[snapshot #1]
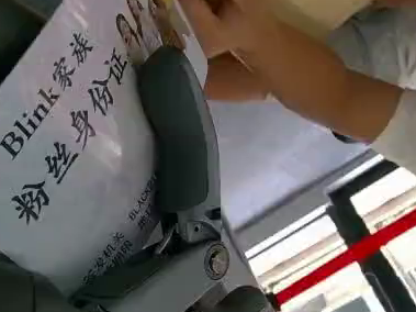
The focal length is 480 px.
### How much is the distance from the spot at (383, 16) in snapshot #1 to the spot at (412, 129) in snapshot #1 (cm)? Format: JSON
{"answer_cm": 22.4}

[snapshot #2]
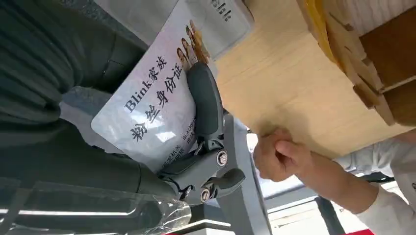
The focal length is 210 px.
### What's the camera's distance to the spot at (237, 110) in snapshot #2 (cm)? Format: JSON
{"answer_cm": 32.8}

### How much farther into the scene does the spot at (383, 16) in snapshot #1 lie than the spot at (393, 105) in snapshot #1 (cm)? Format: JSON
{"answer_cm": 12.0}

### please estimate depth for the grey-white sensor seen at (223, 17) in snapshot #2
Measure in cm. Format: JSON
{"answer_cm": 18.0}

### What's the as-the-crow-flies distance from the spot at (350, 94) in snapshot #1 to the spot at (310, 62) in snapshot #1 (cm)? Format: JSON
{"answer_cm": 10.7}

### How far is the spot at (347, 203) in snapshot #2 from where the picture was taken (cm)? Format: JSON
{"answer_cm": 57.1}

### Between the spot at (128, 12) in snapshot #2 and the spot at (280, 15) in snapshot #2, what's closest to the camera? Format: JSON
{"answer": "spot at (128, 12) in snapshot #2"}

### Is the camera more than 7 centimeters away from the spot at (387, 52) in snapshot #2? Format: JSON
{"answer": true}

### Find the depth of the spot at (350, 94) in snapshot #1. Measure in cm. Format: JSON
{"answer_cm": 65.6}

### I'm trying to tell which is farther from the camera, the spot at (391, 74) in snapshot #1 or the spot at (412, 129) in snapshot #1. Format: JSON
{"answer": "spot at (391, 74) in snapshot #1"}

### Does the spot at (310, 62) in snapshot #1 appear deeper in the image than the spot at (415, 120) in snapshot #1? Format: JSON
{"answer": false}

